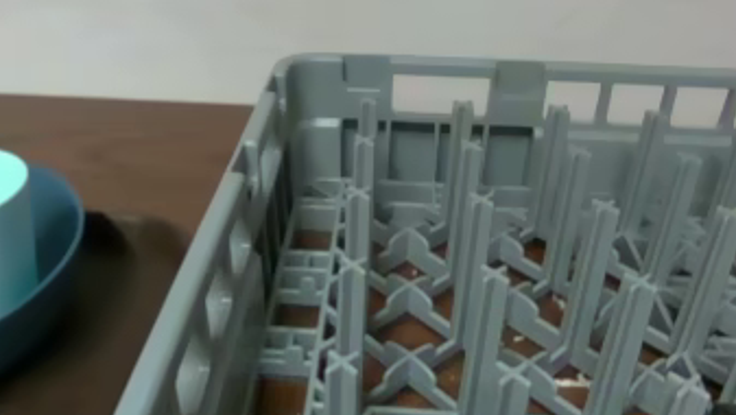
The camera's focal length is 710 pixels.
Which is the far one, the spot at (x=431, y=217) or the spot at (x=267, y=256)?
spot at (x=431, y=217)
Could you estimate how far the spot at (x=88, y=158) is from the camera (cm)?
52.2
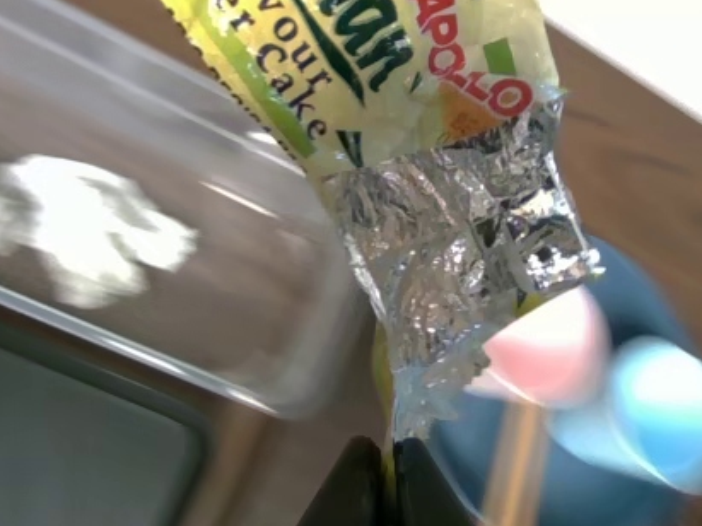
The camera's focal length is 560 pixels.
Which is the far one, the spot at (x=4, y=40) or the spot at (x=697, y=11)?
spot at (x=697, y=11)
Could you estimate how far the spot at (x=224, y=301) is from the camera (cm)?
34.0
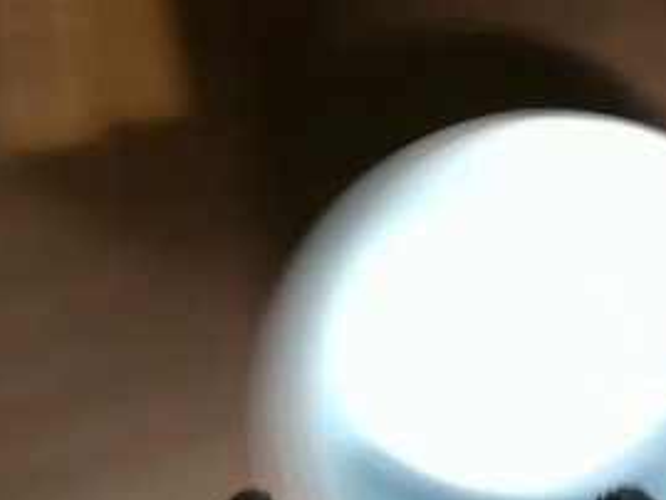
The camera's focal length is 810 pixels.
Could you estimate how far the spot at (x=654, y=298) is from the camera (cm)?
21.2
